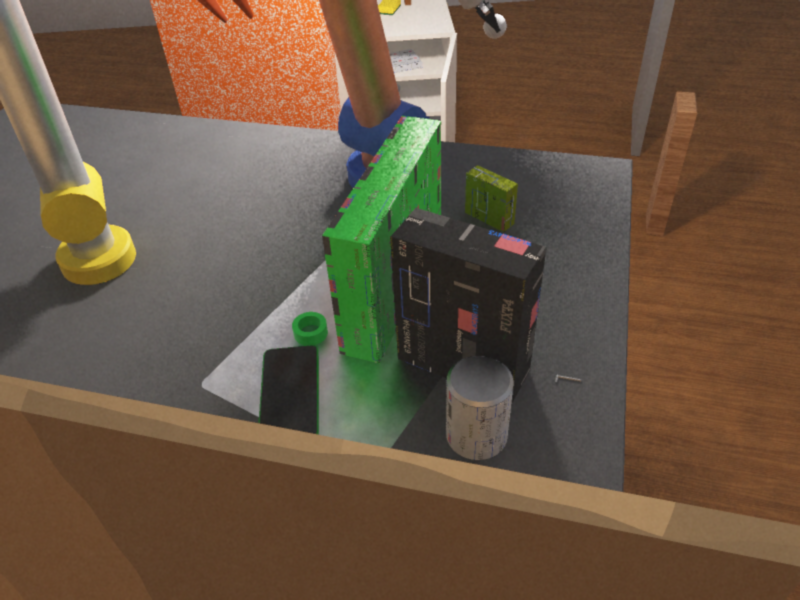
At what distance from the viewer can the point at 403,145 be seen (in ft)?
3.141

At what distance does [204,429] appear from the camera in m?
0.367

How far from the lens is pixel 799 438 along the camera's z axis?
193.6 centimetres

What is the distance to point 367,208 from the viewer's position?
0.859 metres

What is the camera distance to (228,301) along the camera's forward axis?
1.055 metres

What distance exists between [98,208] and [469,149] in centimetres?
65.9

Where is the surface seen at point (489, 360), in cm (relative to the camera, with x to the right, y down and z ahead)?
(10.2, 6.9, 80.7)

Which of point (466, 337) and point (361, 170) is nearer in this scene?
point (466, 337)

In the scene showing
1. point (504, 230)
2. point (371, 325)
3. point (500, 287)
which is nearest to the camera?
point (500, 287)

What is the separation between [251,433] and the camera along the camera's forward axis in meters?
0.364

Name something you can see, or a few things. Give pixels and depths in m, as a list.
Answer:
- can [478, 407]: 0.765 m

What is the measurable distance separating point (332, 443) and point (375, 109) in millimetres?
849

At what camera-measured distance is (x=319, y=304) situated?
1042 mm

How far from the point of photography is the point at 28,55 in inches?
34.62

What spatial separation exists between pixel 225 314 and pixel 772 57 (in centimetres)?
349.9

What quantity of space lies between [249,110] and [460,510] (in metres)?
2.069

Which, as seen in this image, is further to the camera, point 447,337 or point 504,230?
point 504,230

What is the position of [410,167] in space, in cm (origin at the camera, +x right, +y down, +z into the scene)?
(1.4, -17.2, 91.9)
